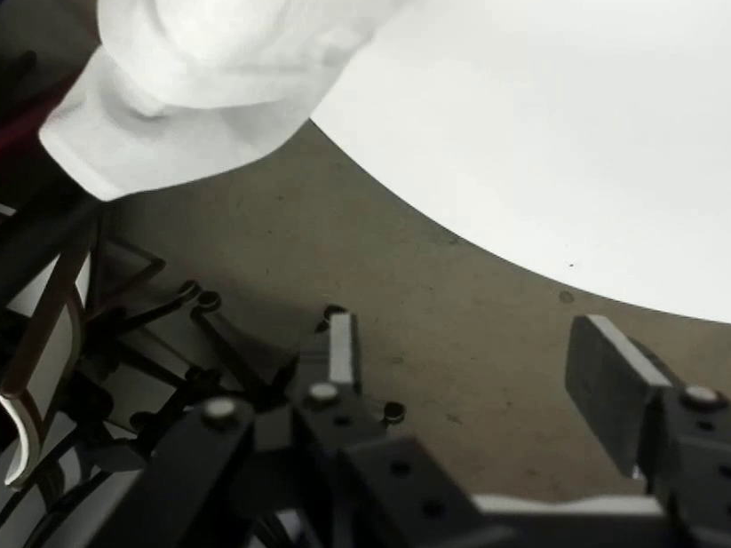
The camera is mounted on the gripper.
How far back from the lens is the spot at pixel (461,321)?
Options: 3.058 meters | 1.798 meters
1.798 meters
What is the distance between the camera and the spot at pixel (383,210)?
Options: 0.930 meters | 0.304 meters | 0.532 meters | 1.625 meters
1.625 meters
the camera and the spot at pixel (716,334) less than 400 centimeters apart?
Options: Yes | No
Yes
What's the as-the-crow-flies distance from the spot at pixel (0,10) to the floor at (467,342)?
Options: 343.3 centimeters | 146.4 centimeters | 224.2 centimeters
146.4 centimeters
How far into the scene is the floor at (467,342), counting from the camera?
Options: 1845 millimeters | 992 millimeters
1845 millimeters
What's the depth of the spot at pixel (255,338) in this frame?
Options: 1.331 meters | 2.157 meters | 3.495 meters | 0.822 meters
2.157 meters
